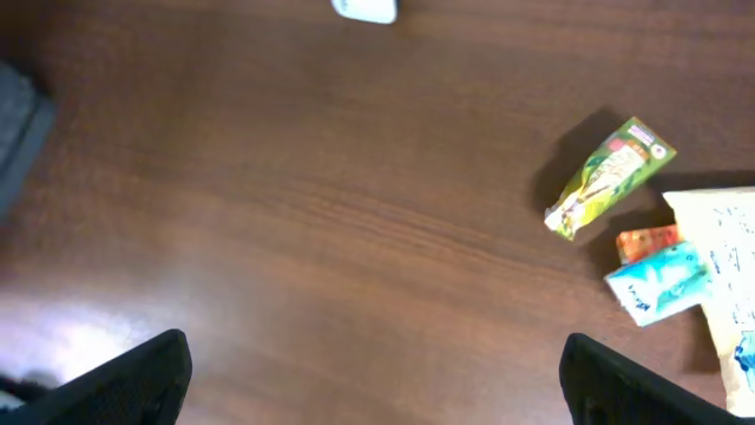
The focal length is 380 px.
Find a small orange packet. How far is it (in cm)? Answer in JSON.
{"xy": [648, 241], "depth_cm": 38.0}
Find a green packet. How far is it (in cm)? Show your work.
Location: (608, 177)
Opposite edges: (549, 227), (655, 134)
Apparent size = √((655 - 549)² + (227 - 134)²) = 141 px
Real size ≈ 14.4 cm
Distance = focal length × real size / apparent size = 380 × 14.4 / 141 = 38.8 cm
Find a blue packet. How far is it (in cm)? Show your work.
Location: (655, 283)
Opposite edges: (649, 256), (673, 314)
Apparent size = √((673 - 649)² + (314 - 256)²) = 63 px
Real size ≈ 5.5 cm
Distance = focal length × real size / apparent size = 380 × 5.5 / 63 = 33.2 cm
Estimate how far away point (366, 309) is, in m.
0.45
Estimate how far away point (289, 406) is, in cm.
43.8
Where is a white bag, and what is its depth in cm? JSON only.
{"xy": [722, 253], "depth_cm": 34.8}
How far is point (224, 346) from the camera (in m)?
0.47
